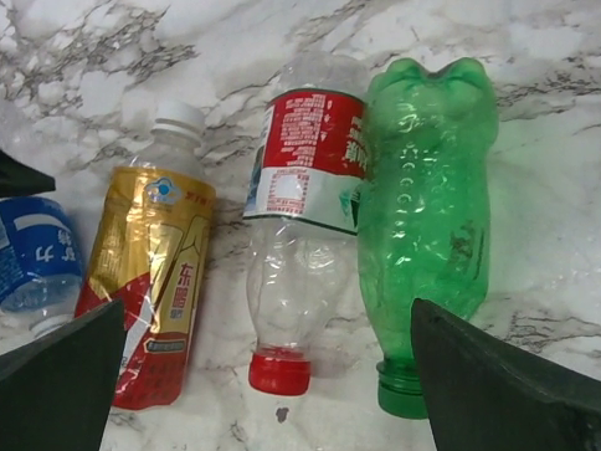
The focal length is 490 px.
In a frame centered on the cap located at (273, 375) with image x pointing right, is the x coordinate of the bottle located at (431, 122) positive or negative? positive
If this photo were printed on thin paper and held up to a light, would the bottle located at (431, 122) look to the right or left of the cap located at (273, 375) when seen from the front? right
